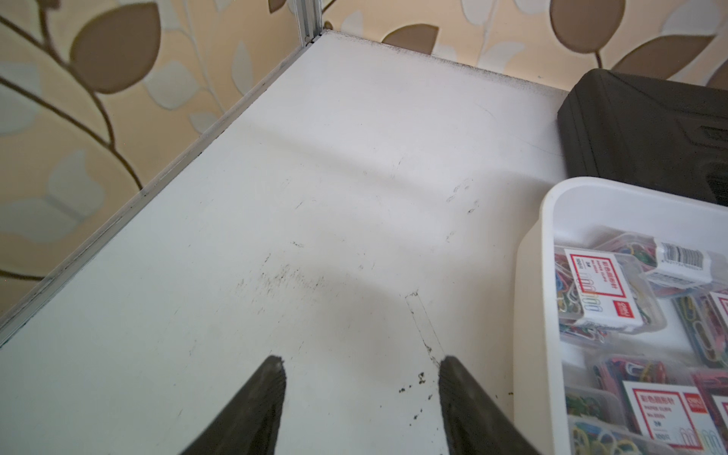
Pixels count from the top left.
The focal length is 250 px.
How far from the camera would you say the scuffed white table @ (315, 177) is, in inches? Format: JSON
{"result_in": 11.5}
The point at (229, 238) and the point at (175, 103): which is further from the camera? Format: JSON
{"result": "point at (175, 103)"}
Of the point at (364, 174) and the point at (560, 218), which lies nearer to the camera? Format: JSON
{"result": "point at (560, 218)"}
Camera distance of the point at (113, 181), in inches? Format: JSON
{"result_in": 11.6}
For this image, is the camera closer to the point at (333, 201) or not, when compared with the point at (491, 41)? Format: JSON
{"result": true}
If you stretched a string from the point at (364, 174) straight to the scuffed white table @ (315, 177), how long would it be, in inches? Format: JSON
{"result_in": 2.2}
